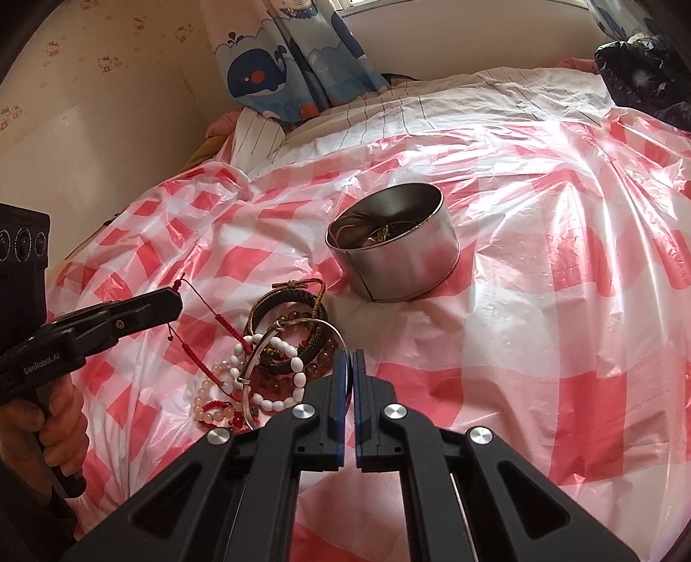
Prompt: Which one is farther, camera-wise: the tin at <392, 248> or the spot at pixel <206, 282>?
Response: the spot at pixel <206, 282>

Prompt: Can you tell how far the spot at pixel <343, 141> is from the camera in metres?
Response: 0.618 metres

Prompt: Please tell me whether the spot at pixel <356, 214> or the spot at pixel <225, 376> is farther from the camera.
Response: the spot at pixel <356, 214>

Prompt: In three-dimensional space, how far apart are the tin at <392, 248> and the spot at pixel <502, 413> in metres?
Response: 0.116 metres

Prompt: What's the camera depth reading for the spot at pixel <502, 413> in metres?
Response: 0.104 metres

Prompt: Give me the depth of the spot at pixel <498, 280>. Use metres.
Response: 0.155 metres

